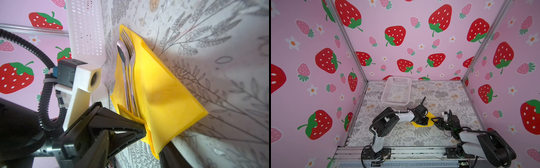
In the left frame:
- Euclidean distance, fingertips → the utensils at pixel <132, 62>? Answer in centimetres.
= 10.6
